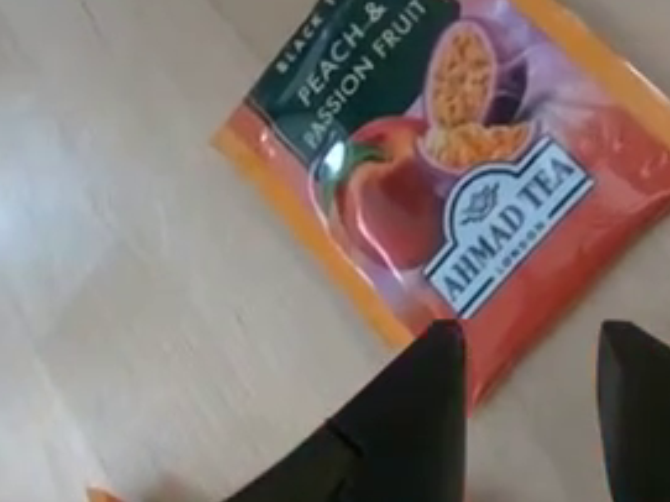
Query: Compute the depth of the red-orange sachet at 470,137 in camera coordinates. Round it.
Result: 14 cm
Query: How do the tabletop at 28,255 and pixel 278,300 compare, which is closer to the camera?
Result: pixel 278,300
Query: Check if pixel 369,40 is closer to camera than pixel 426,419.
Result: no
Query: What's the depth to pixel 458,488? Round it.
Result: 9 cm
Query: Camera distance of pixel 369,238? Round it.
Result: 15 cm
